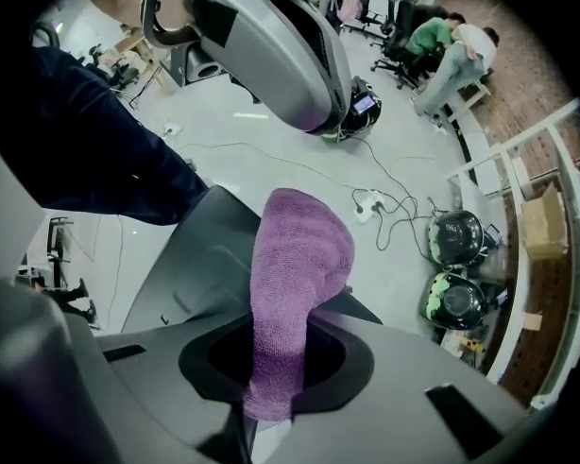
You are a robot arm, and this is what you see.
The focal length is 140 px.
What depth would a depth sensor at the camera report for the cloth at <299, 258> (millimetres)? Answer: 92
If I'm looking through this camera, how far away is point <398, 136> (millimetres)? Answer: 881
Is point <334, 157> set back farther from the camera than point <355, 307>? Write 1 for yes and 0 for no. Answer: 1
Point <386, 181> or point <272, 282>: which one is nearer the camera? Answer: point <272, 282>
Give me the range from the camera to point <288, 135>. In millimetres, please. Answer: 817
